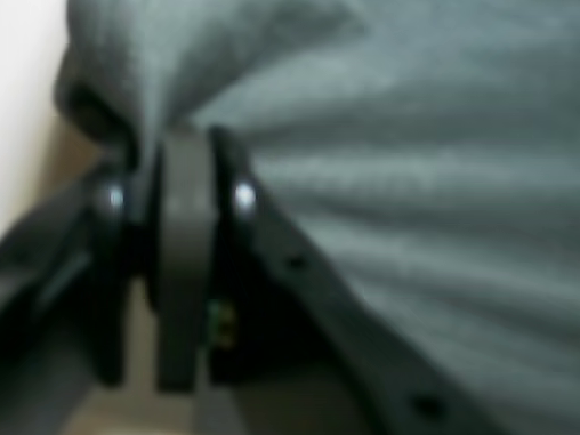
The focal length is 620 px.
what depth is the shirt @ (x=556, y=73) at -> 174 mm
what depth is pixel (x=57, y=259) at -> 81 mm
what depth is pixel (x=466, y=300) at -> 164 mm
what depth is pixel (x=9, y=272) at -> 77 mm
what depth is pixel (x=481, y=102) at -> 167 mm
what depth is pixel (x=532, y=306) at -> 167 mm
